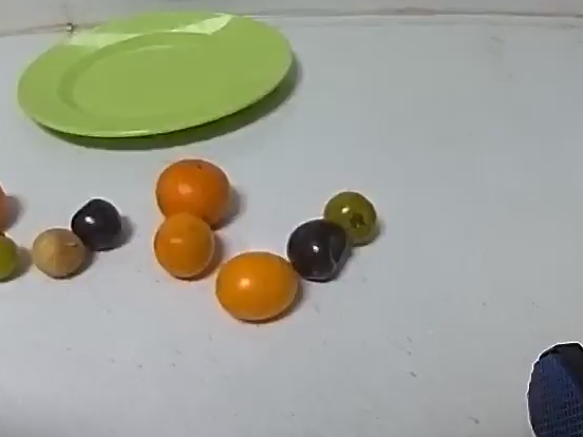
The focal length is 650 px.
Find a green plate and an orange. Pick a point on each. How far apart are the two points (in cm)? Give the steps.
Green plate: pixel (149, 73), depth ~ 52.7 cm
Orange: pixel (255, 283), depth ~ 28.9 cm
Difference across the image ~ 15.3 cm
Depth difference = 52.7 - 28.9 = 23.8 cm
Total distance = sqrt(difference across the image**2 + depth difference**2) = sqrt(15.3**2 + 23.8**2) = 28.3 cm
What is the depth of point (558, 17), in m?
0.604
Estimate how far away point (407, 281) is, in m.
0.316
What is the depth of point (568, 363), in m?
0.096
